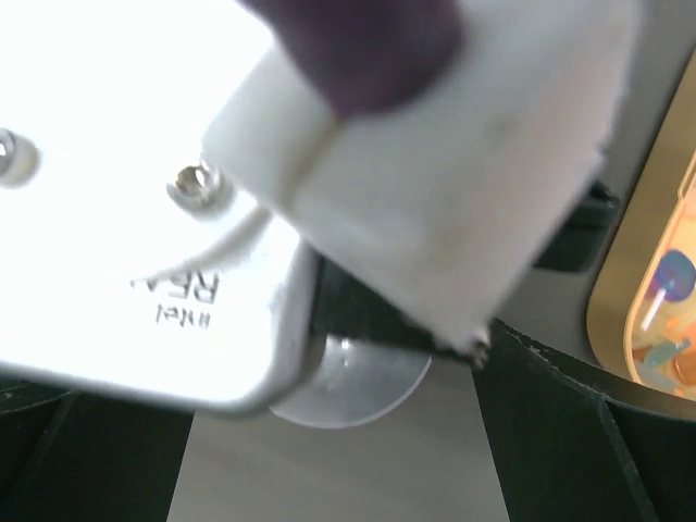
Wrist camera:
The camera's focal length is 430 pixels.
> As seen in the photo, which lies farther from the camera: the disc @ (353, 385) or the point at (222, 22)?
the disc @ (353, 385)
> What depth would a depth sensor at the camera report for the point at (323, 162)?
0.036 m
> If you measured straight from the disc @ (353, 385) to the point at (327, 447) with a ruler, what would you get?
0.092 m
> Between the point at (327, 447) and the point at (161, 475), which is nearer the lens?
the point at (161, 475)
> The point at (661, 226) — depth?
0.164 m
> Is it the point at (256, 20) or the point at (557, 383) that's farther from the camera?
the point at (557, 383)
> Any idea how far the point at (256, 20) is from the point at (557, 383)?
0.086 m
> Not the pixel distance, the real one: how far is the point at (222, 22) from the point at (323, 162)?
0.017 m
